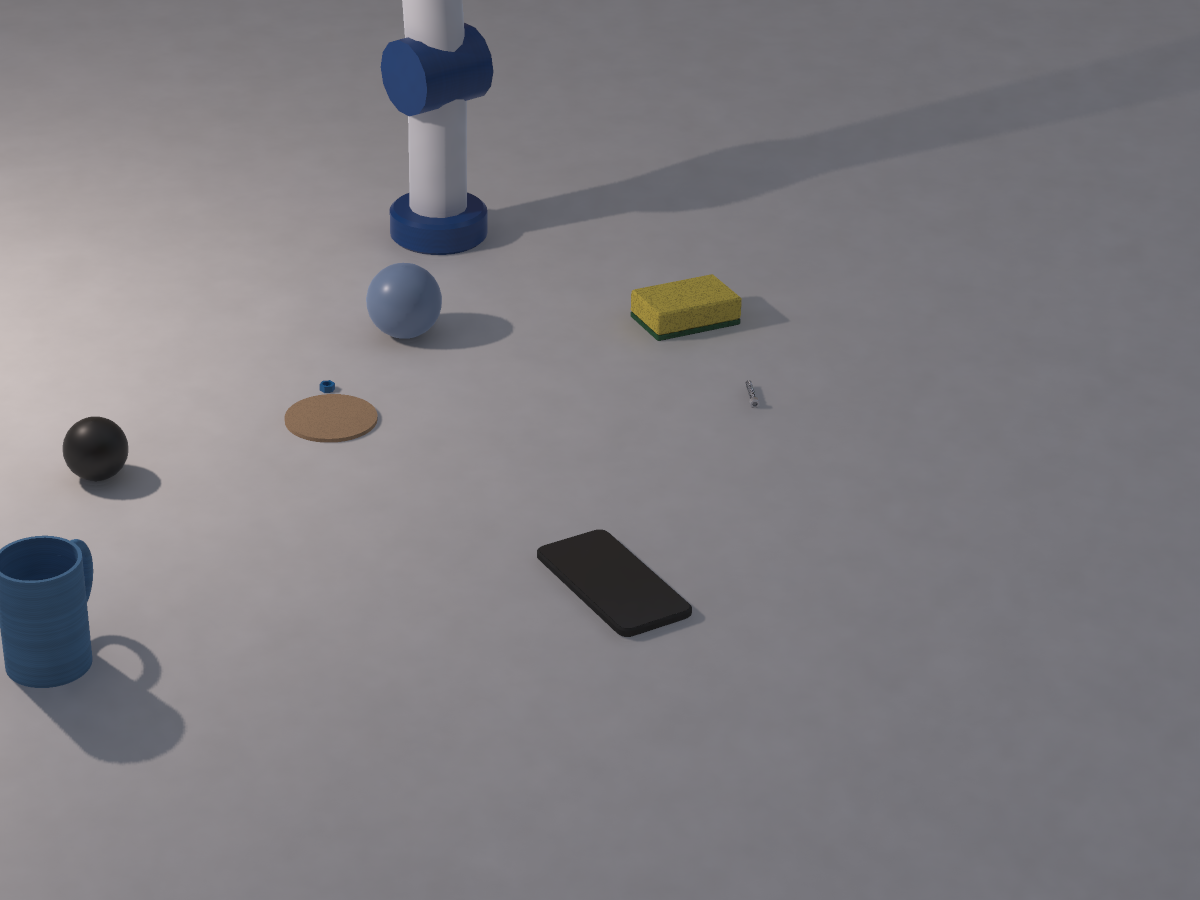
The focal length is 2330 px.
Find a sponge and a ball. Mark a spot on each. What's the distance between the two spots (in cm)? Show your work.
Sponge: pixel (685, 307), depth: about 231.2 cm
Ball: pixel (404, 300), depth: about 225.7 cm
Difference in the image plane: about 27.4 cm
Depth difference = 231.2 - 225.7 = 5.5 cm
Distance = sqrt(difference in the image plane^2 + depth difference^2) = sqrt(27.4^2 + 5.5^2) = 27.9 cm
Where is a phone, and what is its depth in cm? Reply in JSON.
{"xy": [614, 583], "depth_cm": 191.6}
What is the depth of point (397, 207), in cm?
249.3
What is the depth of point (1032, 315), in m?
2.384
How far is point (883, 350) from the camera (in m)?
2.308
